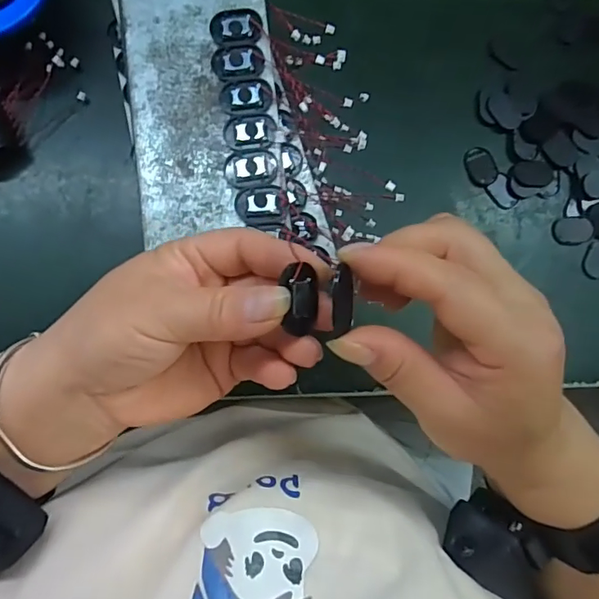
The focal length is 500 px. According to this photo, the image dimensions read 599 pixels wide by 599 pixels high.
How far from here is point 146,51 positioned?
0.274m

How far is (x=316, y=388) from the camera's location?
13.06 inches

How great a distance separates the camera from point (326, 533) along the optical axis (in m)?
0.229

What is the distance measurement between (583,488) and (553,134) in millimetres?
256

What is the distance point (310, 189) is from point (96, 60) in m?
0.180

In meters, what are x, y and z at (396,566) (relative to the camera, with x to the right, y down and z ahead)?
(0.042, 0.115, 0.214)

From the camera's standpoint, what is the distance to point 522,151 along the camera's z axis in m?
0.361

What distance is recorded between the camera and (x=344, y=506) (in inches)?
9.66

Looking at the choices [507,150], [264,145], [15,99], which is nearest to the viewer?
[264,145]

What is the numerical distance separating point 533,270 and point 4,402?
0.335 metres

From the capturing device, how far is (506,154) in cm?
36.0

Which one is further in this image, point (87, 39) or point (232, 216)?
point (87, 39)

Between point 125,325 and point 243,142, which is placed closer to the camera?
point 125,325

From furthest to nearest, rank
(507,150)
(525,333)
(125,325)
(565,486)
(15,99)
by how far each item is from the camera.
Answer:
(507,150)
(15,99)
(565,486)
(125,325)
(525,333)

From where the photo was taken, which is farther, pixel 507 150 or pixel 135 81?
pixel 507 150

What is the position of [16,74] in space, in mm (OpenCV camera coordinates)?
(-181, -144, 318)

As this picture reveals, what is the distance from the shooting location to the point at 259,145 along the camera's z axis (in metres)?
0.266

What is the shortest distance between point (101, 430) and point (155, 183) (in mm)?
131

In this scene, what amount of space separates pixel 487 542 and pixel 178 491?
5.71 inches

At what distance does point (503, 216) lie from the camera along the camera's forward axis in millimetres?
358

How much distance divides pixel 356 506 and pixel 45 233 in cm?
25.4

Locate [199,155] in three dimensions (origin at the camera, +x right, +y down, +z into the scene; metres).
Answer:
(-0.054, -0.078, 0.269)

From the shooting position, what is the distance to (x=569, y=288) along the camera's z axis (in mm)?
365
